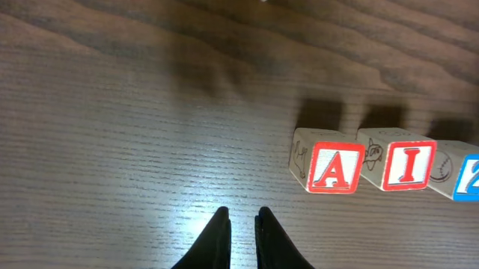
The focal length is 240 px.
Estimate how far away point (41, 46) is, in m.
0.121
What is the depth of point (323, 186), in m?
0.130
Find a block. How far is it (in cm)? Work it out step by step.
Location: (326, 158)
Opposite edges: (291, 156), (360, 168)
Size in pixels = √((360 - 291)² + (168 - 156)²) = 70 px
Real size ≈ 3.9 cm
Distance = focal length × real size / size in pixels = 240 × 3.9 / 70 = 13.4 cm
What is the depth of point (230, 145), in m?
0.149
